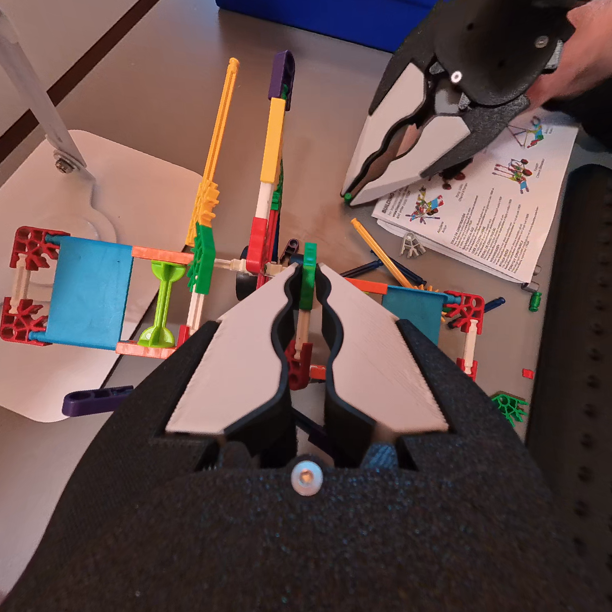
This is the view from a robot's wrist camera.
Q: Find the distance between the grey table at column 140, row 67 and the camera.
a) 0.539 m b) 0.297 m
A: b
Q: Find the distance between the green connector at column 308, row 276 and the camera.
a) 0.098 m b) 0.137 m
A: b
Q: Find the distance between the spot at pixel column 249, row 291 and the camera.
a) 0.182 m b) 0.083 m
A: a
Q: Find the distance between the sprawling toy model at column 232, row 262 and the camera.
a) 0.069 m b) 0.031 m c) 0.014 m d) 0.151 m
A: d
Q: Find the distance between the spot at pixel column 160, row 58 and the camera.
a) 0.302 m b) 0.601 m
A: a
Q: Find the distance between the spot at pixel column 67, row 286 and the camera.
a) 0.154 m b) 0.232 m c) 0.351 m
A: a
